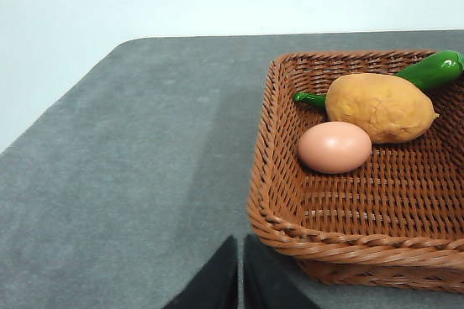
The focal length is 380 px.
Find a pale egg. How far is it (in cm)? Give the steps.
Position in the image: (334, 146)
Opposite edges: (297, 148), (371, 148)
Size in pixels = 371 - 297 = 74 px
Physical size ≈ 5.9 cm
Distance = focal length · physical size / size in pixels = 380 · 5.9 / 74 = 30.3 cm
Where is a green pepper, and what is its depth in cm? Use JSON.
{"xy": [433, 70], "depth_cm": 36.3}
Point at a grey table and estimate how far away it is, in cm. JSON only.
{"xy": [118, 188], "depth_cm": 33.7}
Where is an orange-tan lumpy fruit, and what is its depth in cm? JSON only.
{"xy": [380, 107], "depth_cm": 32.2}
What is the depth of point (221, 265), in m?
0.100
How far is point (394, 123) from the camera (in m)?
0.322
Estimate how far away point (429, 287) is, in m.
0.234
